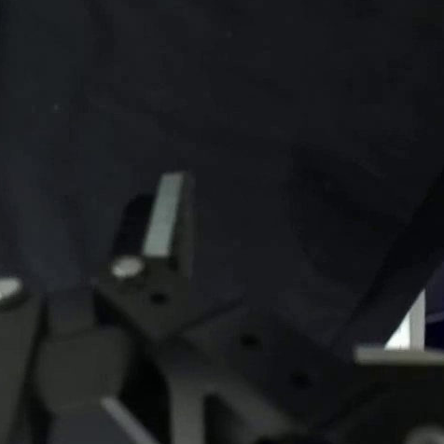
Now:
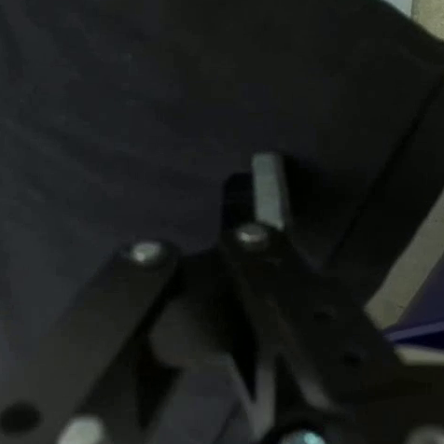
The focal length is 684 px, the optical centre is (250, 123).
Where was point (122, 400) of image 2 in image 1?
on the gripper
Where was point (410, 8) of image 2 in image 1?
hidden
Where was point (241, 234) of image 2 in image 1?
on the gripper
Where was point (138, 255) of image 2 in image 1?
on the gripper
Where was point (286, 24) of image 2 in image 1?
out of view
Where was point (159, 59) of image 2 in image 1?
[257, 35]
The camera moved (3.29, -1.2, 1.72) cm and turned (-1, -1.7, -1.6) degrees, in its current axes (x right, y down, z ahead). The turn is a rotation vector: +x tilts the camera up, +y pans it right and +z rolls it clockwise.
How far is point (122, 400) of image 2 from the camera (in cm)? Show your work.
Same point in image 1: it moves with the camera, so can't triangulate
Depth: about 9.2 cm
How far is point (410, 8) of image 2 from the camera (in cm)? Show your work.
Same point in image 1: hidden, so can't triangulate
Depth: about 88.9 cm
